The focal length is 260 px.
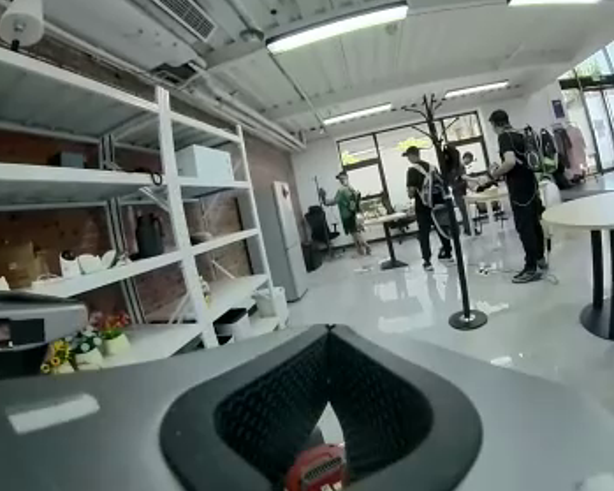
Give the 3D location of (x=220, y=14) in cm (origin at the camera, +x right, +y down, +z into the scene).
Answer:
(-76.8, -185.5, 167.2)

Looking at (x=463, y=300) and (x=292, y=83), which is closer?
(x=463, y=300)

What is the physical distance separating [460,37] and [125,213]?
3.868 meters

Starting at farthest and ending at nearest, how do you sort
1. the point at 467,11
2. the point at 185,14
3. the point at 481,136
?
the point at 481,136 > the point at 467,11 > the point at 185,14

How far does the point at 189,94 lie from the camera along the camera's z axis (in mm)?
2177

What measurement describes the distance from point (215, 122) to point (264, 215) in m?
1.351

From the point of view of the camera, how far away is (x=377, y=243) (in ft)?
17.484

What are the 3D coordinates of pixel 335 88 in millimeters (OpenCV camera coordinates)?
(389, -2330, 3517)

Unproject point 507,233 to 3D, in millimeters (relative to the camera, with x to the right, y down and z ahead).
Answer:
(3120, -109, 3491)

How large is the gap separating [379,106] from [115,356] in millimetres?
4302

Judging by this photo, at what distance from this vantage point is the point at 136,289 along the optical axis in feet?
5.367

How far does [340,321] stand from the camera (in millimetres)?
2374

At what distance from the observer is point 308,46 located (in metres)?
2.348

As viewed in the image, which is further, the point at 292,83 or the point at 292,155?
the point at 292,155

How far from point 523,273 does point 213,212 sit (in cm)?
314.2

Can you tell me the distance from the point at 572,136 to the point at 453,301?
5425 millimetres

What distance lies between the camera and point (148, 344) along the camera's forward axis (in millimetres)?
1237

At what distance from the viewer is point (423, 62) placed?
289.8 cm

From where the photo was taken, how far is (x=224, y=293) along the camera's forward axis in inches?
78.35

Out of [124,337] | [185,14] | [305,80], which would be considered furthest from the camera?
[305,80]

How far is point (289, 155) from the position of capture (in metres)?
5.357

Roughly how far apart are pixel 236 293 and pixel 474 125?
515.9 centimetres
